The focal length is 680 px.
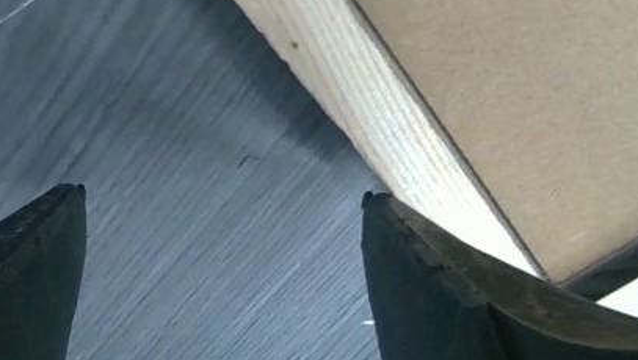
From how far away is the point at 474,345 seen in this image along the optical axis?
3.38 inches

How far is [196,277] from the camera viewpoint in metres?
0.175

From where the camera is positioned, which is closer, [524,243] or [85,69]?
[85,69]

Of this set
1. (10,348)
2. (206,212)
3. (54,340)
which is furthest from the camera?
(206,212)

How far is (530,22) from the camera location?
14.4 cm

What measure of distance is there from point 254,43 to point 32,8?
1.80 inches

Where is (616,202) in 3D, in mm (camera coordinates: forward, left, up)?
(179, -73, -5)

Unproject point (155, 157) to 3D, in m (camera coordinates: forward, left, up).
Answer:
(0.151, 0.037, 0.005)

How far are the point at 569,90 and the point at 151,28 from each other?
93mm

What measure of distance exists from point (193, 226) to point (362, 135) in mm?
49

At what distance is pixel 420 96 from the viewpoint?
15.0 cm

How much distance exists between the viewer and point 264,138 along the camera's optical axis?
0.509 ft

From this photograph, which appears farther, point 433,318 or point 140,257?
point 140,257

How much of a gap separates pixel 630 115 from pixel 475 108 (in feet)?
0.123

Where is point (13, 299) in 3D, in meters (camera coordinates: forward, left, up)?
(0.097, 0.045, -0.018)

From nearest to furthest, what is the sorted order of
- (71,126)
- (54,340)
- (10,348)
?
(10,348)
(54,340)
(71,126)

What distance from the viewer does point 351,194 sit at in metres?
0.170

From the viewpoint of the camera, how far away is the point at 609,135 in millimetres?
166

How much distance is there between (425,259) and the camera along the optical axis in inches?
4.15

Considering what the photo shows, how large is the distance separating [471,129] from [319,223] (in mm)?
44

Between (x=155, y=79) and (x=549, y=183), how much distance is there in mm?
97

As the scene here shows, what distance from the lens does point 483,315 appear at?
0.084 meters

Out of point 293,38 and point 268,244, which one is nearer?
point 293,38
